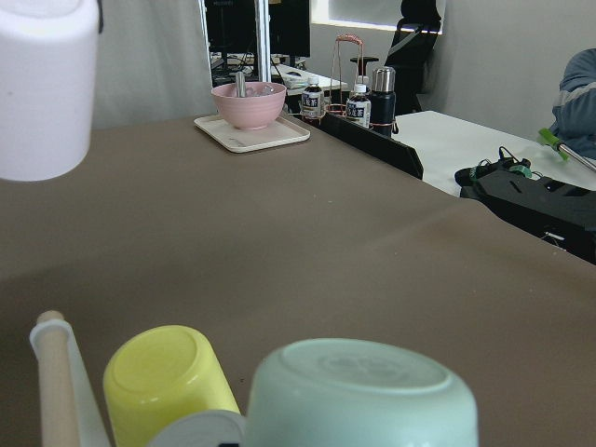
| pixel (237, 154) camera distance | 0.982 metres |
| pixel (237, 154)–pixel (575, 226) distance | 0.670 metres |
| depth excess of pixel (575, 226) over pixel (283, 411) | 0.505 metres |
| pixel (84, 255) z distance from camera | 0.613 metres |
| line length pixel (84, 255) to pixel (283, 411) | 0.573 metres |
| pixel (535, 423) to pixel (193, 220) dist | 0.533 metres |
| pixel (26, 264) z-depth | 0.593 metres |
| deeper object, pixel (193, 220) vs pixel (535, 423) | Pixel (193, 220) |
